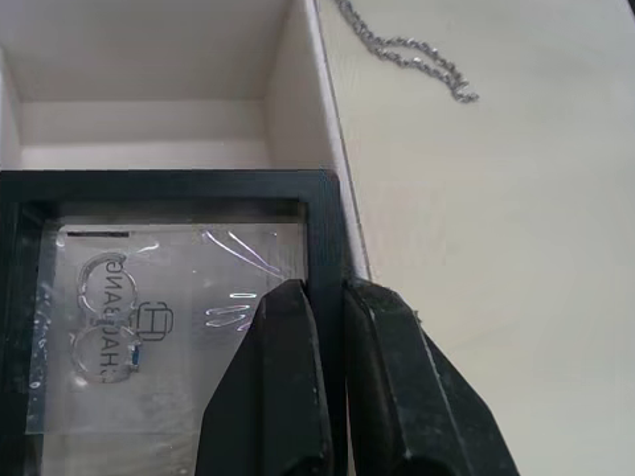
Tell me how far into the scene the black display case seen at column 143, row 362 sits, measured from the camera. around 10.1 cm
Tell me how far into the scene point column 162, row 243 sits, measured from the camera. around 10.5 cm
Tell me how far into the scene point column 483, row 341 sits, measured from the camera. around 17.6 cm
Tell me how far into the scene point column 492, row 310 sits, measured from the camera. around 18.1 cm
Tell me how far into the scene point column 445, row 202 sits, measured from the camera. around 19.1 cm
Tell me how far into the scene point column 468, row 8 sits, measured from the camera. around 22.9 cm
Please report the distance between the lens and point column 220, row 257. around 10.6 cm
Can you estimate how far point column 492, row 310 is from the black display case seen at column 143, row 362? around 12.3 cm
